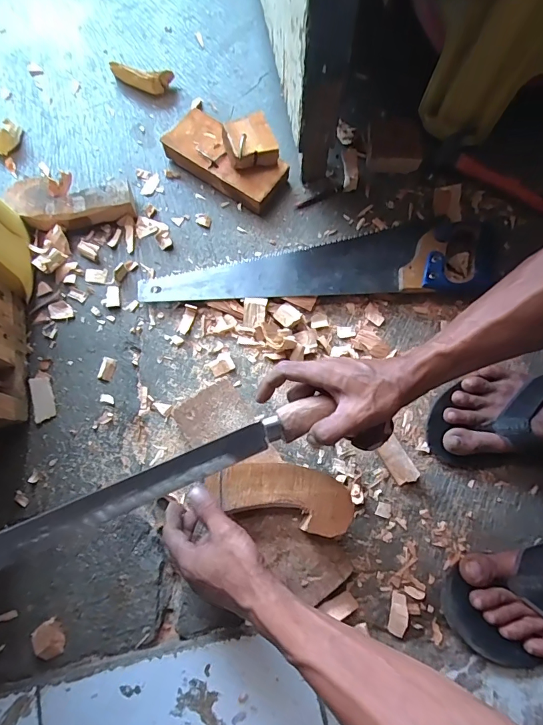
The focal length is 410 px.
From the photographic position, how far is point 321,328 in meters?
0.553

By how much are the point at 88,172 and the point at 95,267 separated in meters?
0.159

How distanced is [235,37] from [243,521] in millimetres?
735

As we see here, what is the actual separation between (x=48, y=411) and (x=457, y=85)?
706mm

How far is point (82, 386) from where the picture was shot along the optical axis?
1.736 ft

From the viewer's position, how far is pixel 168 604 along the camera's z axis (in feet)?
1.586

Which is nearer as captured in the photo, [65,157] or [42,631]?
[42,631]

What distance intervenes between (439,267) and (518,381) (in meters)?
0.177

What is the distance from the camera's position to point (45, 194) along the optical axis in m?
0.563

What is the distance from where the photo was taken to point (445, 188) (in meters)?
0.574

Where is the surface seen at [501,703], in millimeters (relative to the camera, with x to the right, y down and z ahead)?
(251, 372, 445)

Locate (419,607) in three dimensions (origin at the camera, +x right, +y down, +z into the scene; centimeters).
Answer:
(17.2, 28.3, 47.1)

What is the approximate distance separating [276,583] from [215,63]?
2.433 feet

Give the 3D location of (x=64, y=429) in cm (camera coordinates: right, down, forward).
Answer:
(-26.2, 8.5, 51.5)

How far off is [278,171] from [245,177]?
0.048 m

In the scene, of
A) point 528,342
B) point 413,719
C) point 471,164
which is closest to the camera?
point 413,719

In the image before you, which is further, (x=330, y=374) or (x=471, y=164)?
(x=471, y=164)

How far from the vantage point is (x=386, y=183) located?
607 millimetres

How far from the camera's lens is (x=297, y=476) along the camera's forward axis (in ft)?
1.494

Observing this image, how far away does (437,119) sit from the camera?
0.599 m

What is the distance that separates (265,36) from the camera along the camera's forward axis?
25.19 inches

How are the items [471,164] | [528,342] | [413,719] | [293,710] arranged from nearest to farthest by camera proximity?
[413,719] → [528,342] → [293,710] → [471,164]

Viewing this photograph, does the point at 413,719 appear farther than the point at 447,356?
No
